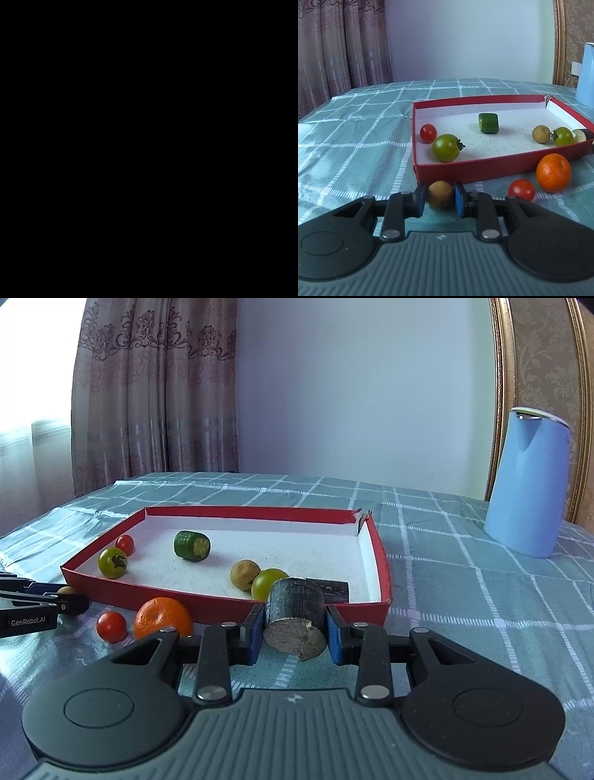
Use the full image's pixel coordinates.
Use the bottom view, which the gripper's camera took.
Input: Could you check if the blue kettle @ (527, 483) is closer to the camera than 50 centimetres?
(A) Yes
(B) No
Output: A
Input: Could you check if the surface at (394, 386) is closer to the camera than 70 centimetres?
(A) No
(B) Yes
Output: A
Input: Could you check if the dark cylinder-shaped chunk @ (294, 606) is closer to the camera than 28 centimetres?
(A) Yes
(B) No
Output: A
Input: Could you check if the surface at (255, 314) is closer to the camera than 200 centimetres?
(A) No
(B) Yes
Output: B
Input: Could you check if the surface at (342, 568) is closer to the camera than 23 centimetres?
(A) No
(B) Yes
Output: A
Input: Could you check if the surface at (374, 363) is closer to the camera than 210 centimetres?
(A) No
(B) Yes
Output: B
